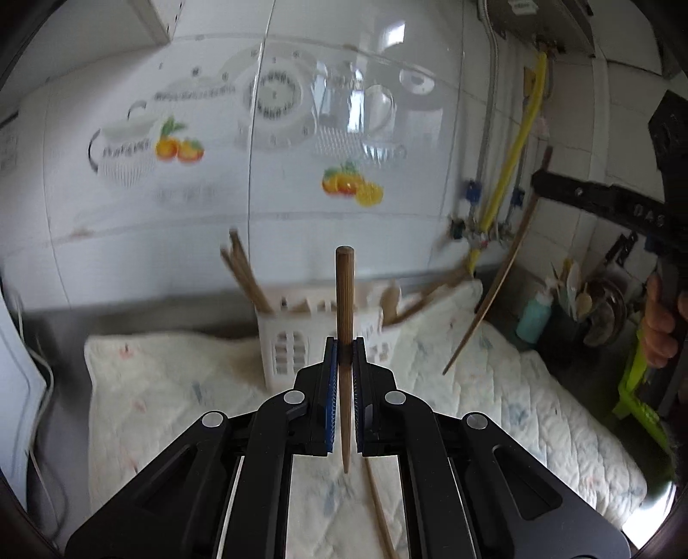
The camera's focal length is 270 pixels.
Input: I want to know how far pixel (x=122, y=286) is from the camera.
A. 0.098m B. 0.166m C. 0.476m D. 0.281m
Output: D. 0.281m
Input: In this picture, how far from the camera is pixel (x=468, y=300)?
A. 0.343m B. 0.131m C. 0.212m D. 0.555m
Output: D. 0.555m
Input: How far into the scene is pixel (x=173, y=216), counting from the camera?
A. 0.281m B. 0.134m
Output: A. 0.281m
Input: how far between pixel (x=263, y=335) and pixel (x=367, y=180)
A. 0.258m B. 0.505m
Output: A. 0.258m
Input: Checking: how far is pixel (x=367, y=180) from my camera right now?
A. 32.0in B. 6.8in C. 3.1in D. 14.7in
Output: D. 14.7in
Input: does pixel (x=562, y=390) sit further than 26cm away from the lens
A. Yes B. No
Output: A. Yes
